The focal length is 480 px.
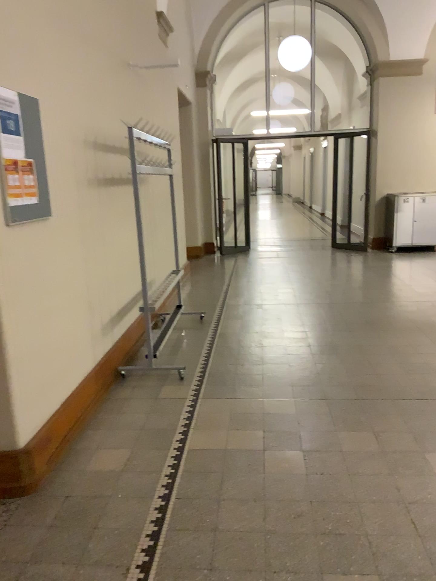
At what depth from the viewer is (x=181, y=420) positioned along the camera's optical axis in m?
2.88

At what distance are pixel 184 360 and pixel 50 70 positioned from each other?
87.6 inches

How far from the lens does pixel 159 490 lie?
2.23m

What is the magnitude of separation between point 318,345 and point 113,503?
2.34 meters

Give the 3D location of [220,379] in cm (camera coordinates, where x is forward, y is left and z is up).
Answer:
(346, -2, -68)

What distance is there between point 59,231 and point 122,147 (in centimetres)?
146

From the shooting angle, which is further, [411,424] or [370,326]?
[370,326]

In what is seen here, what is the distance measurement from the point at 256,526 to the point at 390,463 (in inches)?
31.5

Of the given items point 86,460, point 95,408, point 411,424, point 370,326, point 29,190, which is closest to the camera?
point 29,190

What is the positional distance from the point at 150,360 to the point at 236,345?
2.64 ft

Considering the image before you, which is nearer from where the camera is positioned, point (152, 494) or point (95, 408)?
point (152, 494)

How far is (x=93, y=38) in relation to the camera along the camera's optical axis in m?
3.29

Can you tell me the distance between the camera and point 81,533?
1976 mm

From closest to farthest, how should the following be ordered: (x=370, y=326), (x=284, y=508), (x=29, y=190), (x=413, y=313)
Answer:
(x=284, y=508) → (x=29, y=190) → (x=370, y=326) → (x=413, y=313)

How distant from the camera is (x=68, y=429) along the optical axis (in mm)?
2666

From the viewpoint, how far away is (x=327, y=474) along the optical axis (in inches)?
90.6

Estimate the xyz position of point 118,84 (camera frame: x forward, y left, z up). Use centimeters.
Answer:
(386, 79, 160)

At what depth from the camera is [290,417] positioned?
9.37 feet

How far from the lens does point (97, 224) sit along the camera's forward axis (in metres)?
3.35

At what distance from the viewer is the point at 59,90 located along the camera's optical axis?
2.70m

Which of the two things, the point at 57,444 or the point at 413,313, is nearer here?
the point at 57,444

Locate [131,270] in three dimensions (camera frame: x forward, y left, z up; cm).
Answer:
(431, 76, 13)

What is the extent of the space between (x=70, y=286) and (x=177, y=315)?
2210 mm
